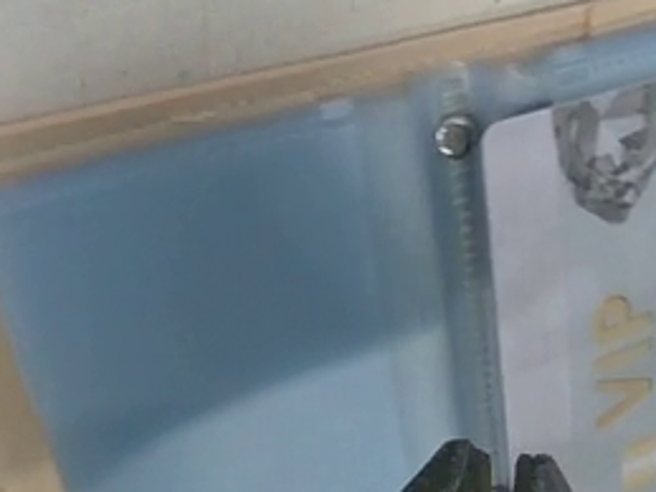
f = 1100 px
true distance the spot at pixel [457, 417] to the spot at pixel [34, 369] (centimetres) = 6.8
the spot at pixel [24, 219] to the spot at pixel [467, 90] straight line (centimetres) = 6.4
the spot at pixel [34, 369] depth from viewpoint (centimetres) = 16.1
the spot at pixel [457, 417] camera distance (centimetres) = 18.6
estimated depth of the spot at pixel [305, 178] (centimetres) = 16.2
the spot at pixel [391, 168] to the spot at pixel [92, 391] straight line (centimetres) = 5.4
